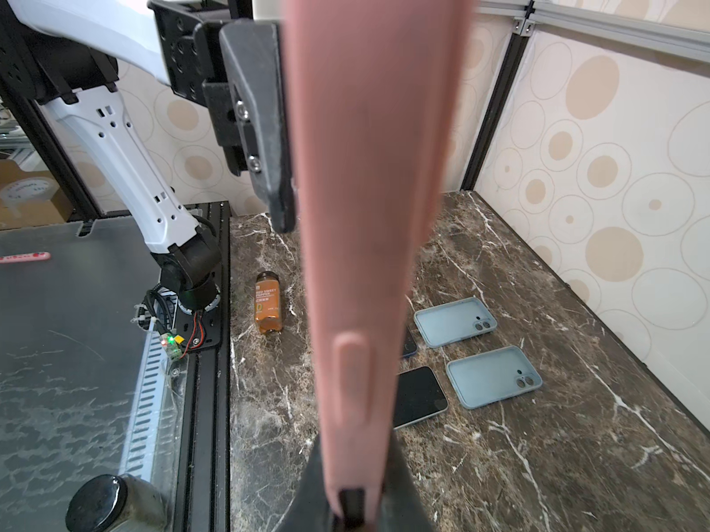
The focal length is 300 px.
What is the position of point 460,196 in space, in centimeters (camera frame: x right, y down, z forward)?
(31.7, -19.5, 89.1)

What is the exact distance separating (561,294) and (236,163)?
718mm

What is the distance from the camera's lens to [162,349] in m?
0.490

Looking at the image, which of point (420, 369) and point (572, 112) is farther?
point (572, 112)

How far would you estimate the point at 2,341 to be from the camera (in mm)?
476

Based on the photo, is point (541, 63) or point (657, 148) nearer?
point (657, 148)

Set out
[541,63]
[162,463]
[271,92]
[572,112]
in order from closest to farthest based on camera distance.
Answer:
[271,92], [162,463], [572,112], [541,63]

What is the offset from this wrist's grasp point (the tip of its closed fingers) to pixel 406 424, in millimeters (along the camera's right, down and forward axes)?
(76, 168, 344)

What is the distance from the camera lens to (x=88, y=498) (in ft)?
0.891

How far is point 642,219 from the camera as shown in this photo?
546 millimetres

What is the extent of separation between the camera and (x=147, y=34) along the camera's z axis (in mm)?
221

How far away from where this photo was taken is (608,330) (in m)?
0.599

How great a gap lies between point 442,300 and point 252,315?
14.69 inches

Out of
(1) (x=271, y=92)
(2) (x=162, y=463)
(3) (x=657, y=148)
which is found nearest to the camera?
(1) (x=271, y=92)

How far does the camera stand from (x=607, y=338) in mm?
578

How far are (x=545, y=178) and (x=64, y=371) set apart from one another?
3.289 ft

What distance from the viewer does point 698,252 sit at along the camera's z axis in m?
0.481

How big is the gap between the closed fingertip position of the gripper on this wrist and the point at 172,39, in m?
0.263

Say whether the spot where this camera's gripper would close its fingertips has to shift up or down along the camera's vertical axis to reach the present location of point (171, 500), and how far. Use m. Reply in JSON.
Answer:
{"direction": "down", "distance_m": 0.214}

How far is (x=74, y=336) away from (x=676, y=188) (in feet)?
3.370

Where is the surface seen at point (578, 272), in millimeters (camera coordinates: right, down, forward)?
(508, 13, 672)

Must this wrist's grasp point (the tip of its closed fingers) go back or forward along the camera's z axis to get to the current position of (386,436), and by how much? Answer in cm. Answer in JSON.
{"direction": "back", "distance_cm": 4.0}

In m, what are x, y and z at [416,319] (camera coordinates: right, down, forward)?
(0.119, 0.096, 0.569)

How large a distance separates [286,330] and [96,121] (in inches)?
14.52

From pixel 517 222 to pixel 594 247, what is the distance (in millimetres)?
210

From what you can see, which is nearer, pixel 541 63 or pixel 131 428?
pixel 131 428

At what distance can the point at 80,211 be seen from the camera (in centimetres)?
66.9
